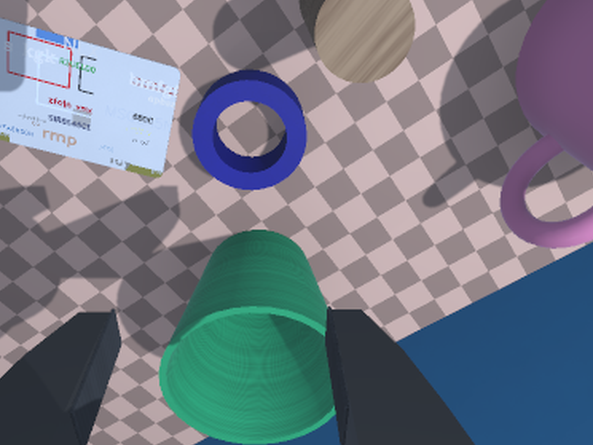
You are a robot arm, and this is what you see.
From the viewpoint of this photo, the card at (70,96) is 22.1 centimetres away.
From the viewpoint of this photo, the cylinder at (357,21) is 13.8 centimetres away.
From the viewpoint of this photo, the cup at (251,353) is 26.0 centimetres away.
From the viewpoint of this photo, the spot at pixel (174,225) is 25.6 centimetres away.
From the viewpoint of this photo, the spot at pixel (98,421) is 32.5 centimetres away.
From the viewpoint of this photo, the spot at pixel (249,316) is 27.9 centimetres away.
